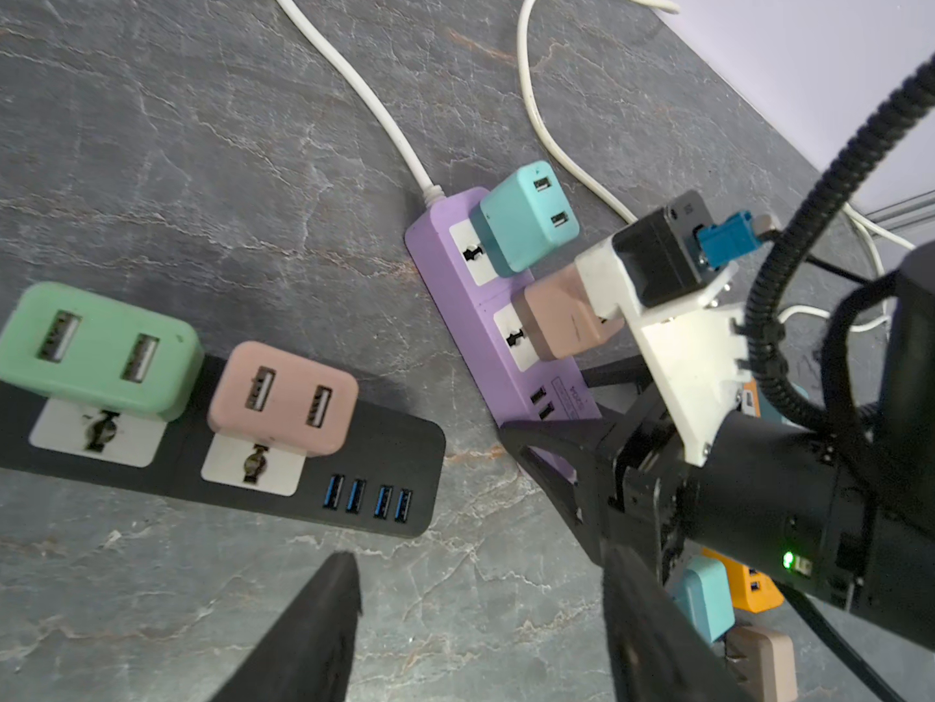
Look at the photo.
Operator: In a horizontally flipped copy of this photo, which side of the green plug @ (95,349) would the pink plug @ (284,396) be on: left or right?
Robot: left
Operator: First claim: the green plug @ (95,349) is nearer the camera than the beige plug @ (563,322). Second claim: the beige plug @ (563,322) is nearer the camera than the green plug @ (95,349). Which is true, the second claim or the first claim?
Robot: the first claim
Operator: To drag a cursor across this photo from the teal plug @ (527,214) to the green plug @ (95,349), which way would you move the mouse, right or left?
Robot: left
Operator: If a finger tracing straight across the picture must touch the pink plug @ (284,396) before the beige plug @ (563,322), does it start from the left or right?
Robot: left
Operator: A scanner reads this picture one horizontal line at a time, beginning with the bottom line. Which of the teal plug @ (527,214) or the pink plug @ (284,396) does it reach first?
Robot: the pink plug
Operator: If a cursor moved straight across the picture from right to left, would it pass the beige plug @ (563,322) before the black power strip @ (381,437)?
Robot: yes
